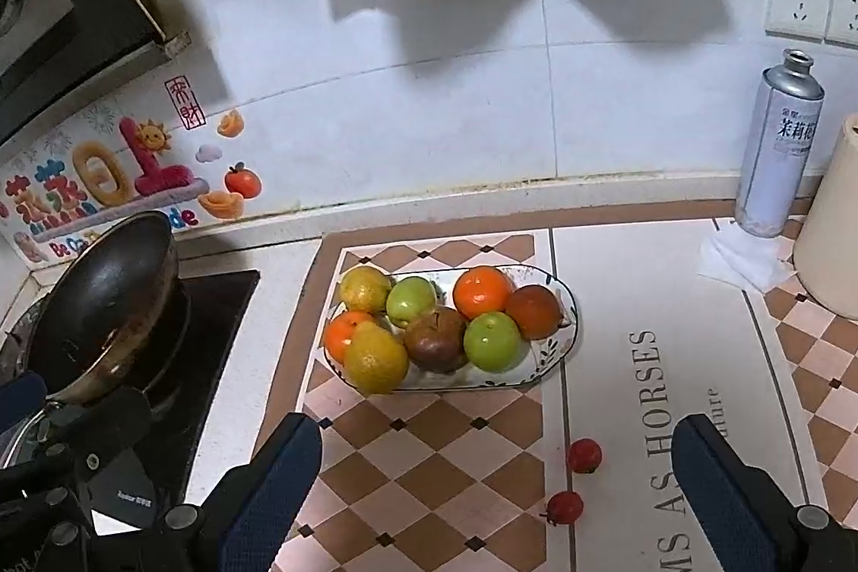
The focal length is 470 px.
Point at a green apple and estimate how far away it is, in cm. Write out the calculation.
Location: (491, 340)
Opposite edges: (472, 363), (514, 321)
Size in the image = √((514 − 472)² + (363 − 321)²) = 59 px
Actual size ≈ 5.5 cm
Distance = focal length × actual size ÷ size in the image = 470 × 5.5 ÷ 59 = 43.8 cm
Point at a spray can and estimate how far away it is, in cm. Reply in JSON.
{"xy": [791, 96], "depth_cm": 40.3}
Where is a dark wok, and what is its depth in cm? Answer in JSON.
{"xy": [94, 325], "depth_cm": 51.3}
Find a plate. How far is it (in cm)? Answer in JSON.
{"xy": [546, 354], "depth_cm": 46.9}
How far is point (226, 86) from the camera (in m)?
0.48
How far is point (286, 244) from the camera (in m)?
0.67
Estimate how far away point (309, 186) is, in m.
0.61
